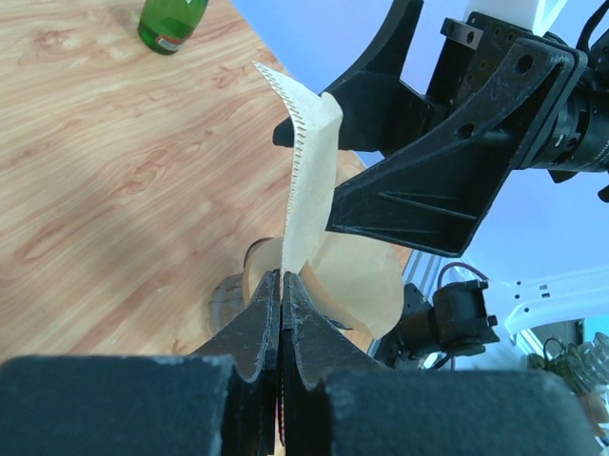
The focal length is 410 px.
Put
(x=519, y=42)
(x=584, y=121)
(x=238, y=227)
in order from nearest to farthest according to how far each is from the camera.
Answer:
(x=519, y=42), (x=584, y=121), (x=238, y=227)

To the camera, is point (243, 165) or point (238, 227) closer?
point (238, 227)

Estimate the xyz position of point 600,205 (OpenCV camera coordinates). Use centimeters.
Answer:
(50.1, -3.8, 71.5)

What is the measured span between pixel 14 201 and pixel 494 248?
805mm

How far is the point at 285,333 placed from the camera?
0.298 feet

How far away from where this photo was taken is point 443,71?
0.253 metres

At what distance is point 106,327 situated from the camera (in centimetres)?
36.7

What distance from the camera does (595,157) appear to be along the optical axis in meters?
0.245

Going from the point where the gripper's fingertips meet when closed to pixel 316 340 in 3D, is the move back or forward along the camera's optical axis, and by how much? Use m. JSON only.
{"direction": "back", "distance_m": 0.063}

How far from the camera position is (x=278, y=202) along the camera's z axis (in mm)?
584

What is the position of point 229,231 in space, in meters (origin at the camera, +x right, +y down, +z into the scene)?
(-0.093, 0.004, 0.508)

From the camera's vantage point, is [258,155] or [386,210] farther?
[258,155]

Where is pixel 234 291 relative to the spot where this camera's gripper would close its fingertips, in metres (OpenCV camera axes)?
(-0.063, 0.046, 0.266)

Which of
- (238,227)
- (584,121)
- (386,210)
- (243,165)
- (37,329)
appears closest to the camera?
(386,210)

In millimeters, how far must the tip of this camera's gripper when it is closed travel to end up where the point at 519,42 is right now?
134

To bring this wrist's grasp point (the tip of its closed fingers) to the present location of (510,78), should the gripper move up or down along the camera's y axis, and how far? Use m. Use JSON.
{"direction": "up", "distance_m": 0.079}

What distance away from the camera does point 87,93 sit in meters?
0.455

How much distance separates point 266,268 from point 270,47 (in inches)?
21.41

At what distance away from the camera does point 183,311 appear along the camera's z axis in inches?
16.64

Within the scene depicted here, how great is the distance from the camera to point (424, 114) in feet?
0.815

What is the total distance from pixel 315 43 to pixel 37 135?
0.526 metres

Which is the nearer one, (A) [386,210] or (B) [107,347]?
(A) [386,210]

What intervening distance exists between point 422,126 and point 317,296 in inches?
5.61

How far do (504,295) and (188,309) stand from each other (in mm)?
379

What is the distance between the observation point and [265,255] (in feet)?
1.264

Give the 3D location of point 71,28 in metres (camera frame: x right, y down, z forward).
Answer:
(-0.280, -0.240, 0.479)

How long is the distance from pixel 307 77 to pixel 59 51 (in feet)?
1.491
